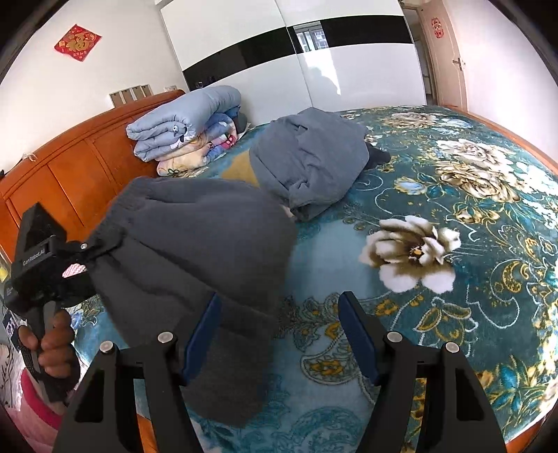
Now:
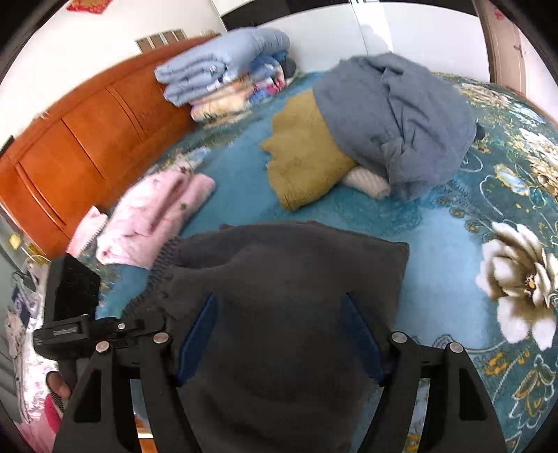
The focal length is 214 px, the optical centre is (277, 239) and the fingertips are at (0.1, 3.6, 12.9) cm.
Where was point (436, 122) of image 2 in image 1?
[325, 161]
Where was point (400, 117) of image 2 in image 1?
[303, 162]
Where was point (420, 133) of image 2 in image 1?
[313, 171]
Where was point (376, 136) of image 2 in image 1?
[288, 180]
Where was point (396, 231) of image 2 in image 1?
[301, 241]
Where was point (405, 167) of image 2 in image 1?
[298, 196]
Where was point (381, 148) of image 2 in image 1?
[288, 187]
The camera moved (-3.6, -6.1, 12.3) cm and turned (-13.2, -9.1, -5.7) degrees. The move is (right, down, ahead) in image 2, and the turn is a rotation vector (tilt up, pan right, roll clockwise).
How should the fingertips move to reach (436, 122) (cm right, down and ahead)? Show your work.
In image 1: (325, 161)
Lens distortion: too large to triangulate
Depth by eye ≈ 17.6 cm
Right of the camera ≈ 19.2 cm
Down from the camera ≈ -14.1 cm
From the fingertips = (right, down, depth) − fingertips = (19.2, -14.1, 17.6) − (0.1, 3.6, 12.9) = (19.1, -17.7, 4.7) cm
Would closing now pinch that exact spot? no
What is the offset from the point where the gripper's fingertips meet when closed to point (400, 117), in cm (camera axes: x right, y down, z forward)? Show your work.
In image 1: (303, 162)
Lens distortion: too large to triangulate
Depth by eye ≈ 21.5 cm
Right of the camera ≈ 16.2 cm
Down from the camera ≈ -16.1 cm
From the fingertips = (right, down, depth) − fingertips = (16.2, -16.1, 21.5) − (0.1, 3.6, 12.9) = (16.1, -19.7, 8.6) cm
Would closing now pinch that exact spot? no
